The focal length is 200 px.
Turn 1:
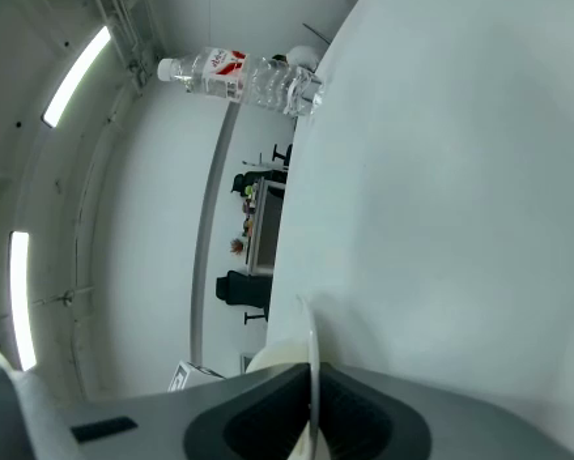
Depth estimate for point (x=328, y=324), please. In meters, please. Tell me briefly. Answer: Around 0.14 m.
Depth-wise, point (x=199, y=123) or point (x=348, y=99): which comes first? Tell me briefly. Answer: Going with point (x=348, y=99).
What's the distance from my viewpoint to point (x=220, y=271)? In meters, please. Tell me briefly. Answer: It's roughly 2.60 m from the lens.
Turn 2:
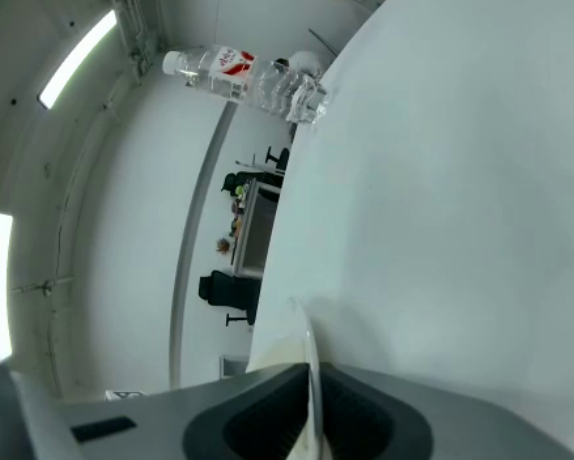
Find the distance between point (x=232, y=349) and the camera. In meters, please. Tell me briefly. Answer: Point (x=232, y=349) sits about 2.45 m away.
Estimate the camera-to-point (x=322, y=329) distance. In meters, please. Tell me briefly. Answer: About 0.14 m from the camera.
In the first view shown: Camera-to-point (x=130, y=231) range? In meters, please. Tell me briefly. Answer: Somewhere near 2.33 m.
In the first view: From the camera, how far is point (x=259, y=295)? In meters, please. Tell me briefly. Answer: About 2.44 m from the camera.
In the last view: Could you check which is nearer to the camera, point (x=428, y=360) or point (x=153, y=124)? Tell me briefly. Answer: Should be point (x=428, y=360).
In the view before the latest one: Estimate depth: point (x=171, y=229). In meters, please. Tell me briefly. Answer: Estimated at 2.47 m.
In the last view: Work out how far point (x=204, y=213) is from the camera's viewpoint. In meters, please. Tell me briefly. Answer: Around 2.64 m.
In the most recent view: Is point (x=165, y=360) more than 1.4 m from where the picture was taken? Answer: Yes.
